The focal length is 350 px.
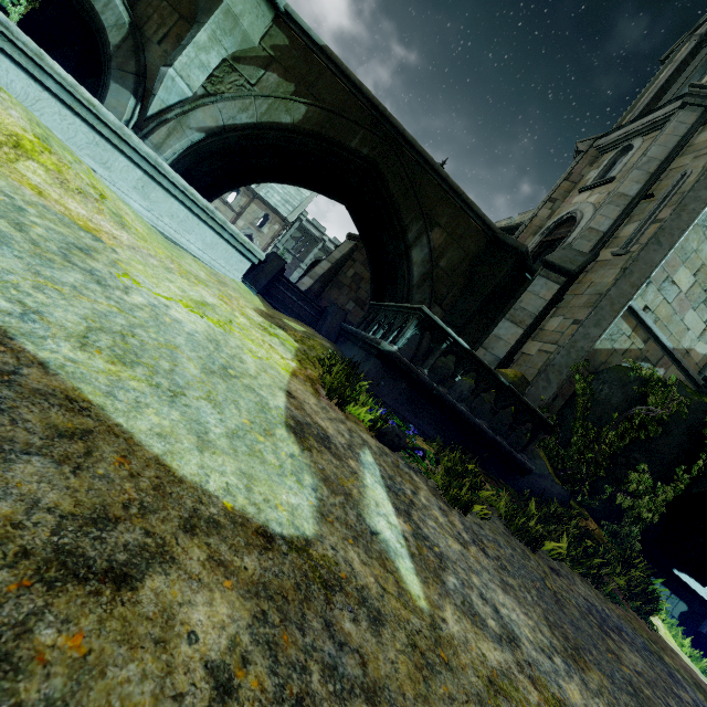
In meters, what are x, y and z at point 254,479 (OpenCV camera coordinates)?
(-0.53, 0.68, 1.89)

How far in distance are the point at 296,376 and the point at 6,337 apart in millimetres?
3021

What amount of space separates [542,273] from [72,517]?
1184cm

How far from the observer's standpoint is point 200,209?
21.9 ft

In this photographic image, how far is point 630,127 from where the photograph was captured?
43.2 feet

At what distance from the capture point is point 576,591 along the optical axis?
4.49 metres

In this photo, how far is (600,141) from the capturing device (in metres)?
14.4

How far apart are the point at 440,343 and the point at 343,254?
459 inches

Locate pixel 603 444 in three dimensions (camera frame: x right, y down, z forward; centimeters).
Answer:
(578, 211, 817)

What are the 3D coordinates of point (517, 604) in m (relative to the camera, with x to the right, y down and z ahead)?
(1.42, 2.17, 3.06)

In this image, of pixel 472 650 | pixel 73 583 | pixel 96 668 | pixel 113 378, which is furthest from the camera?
pixel 472 650

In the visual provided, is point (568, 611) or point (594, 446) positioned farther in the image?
point (594, 446)

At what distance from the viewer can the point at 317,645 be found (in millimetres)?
1287

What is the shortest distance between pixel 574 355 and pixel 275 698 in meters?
9.50

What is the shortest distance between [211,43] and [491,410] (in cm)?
1017

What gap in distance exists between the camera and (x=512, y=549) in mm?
4254

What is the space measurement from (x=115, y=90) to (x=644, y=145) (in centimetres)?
1604

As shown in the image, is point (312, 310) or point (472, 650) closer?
point (472, 650)

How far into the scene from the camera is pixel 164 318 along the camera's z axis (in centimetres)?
289

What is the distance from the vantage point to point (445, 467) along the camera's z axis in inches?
204

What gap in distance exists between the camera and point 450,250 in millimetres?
10211

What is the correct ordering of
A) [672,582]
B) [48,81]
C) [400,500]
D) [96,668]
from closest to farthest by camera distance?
1. [96,668]
2. [400,500]
3. [48,81]
4. [672,582]

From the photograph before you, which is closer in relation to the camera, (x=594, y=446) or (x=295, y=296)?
(x=594, y=446)
